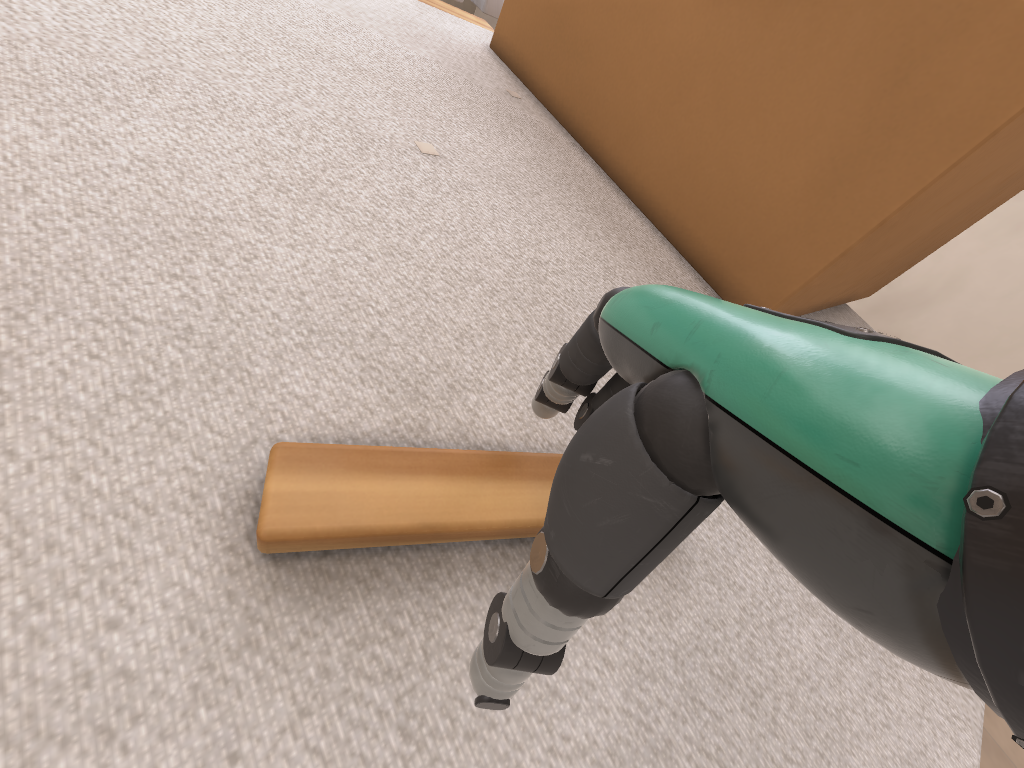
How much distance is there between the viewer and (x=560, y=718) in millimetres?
214

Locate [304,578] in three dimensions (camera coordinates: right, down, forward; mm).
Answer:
(-102, 96, 202)

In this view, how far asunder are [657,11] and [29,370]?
85.0 centimetres

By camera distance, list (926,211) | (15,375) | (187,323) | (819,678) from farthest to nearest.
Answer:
(926,211)
(819,678)
(187,323)
(15,375)

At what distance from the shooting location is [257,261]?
30.1 cm

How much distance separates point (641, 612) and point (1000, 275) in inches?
90.02

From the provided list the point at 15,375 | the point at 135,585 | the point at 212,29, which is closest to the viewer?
the point at 135,585

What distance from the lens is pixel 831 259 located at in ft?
1.737

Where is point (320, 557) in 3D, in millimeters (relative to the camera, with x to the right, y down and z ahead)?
(-98, 89, 210)

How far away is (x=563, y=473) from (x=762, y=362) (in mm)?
55

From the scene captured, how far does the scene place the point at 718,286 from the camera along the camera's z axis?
0.643 m

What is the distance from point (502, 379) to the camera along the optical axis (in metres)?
0.338

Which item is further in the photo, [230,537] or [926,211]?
[926,211]

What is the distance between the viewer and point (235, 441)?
0.224 m

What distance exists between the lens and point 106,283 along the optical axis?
0.244 m

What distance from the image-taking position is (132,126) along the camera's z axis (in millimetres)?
325

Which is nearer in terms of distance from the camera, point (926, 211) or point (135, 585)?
point (135, 585)

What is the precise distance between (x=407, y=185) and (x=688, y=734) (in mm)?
516

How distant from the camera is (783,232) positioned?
1.848 feet

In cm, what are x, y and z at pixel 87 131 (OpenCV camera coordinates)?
(-31.4, -18.7, 30.4)

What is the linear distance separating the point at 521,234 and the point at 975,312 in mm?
2175

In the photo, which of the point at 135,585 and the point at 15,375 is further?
the point at 15,375

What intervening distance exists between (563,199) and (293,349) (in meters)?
0.472
